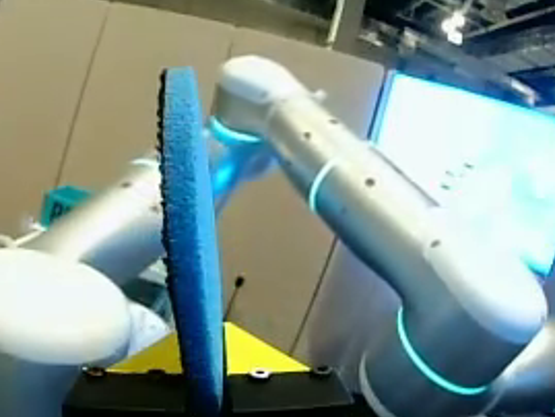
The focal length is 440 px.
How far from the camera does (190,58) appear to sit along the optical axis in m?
2.191

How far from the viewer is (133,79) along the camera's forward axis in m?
2.220

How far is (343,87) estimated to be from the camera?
213.9cm

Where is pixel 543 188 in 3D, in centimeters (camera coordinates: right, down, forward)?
(114.6, -4.9, 161.8)

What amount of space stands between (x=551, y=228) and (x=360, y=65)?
4.037 feet

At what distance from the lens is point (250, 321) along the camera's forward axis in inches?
90.50

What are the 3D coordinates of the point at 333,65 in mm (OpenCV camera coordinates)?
(298, -720, 2130)

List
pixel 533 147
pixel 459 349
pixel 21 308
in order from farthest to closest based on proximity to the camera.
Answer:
1. pixel 533 147
2. pixel 459 349
3. pixel 21 308

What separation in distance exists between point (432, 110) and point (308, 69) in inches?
26.56

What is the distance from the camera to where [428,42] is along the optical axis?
6455mm

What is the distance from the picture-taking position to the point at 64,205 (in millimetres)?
1705

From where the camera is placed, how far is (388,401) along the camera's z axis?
372 millimetres

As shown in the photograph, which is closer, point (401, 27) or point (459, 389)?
point (459, 389)

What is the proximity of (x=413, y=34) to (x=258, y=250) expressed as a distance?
5.698m

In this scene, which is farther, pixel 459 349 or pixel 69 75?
pixel 69 75

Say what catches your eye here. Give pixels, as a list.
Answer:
- insole [192, 252]

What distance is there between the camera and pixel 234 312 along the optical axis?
7.531ft

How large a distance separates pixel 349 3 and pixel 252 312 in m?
5.111
